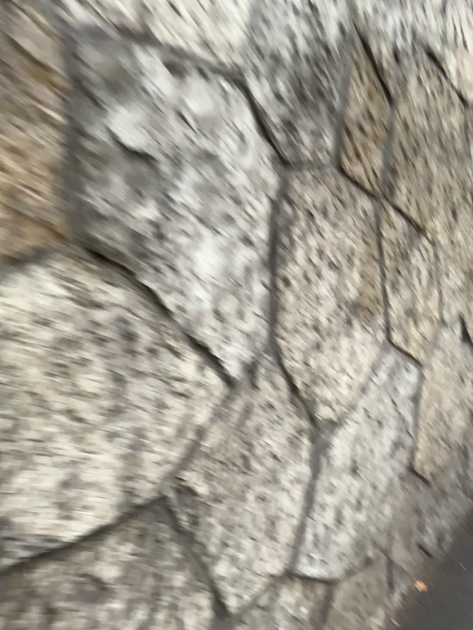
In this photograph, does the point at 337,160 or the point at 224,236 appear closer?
the point at 224,236

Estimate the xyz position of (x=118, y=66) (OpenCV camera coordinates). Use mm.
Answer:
(-151, -311, 673)

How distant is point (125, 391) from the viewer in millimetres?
745

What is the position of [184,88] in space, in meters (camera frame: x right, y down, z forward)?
(-0.07, -0.32, 0.77)

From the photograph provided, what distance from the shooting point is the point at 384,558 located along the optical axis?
61.5 inches

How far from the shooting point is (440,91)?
1.52 m

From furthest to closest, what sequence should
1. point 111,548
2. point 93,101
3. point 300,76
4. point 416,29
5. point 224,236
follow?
point 416,29, point 300,76, point 224,236, point 111,548, point 93,101

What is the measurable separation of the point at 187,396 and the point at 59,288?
29cm

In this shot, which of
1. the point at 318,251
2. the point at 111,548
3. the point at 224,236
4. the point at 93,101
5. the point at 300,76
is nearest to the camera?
the point at 93,101

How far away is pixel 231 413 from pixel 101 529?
288 mm

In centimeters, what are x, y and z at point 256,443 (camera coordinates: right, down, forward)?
(4, 26, 100)

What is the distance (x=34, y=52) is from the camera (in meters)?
0.58

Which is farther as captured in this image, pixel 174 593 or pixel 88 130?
pixel 174 593

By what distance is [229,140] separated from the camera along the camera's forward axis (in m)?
0.86

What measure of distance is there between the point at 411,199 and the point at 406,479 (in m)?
0.85

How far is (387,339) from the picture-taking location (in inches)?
54.8

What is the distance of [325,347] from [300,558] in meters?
0.49

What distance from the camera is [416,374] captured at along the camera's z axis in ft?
5.24

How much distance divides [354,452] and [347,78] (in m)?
0.88

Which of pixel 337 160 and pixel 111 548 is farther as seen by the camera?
pixel 337 160

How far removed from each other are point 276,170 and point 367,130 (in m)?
0.37

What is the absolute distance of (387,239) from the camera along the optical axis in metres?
1.33

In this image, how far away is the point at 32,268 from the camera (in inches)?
24.3
